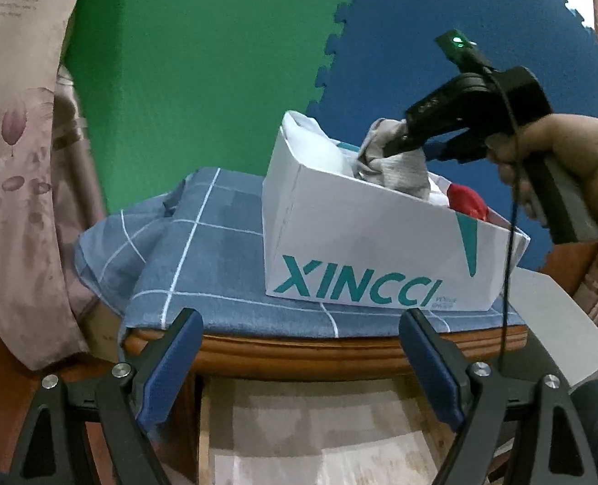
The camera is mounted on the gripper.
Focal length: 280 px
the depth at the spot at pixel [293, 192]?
18.8 cm
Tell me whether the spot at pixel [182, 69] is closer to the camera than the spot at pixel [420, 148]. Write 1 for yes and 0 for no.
0
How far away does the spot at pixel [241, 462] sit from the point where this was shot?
26.5 cm
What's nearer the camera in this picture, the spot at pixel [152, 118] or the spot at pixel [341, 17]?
the spot at pixel [341, 17]
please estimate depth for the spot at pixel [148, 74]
46.0 cm
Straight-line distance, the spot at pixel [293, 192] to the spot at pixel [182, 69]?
48.7 cm
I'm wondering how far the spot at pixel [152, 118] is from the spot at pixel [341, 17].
44.6 cm
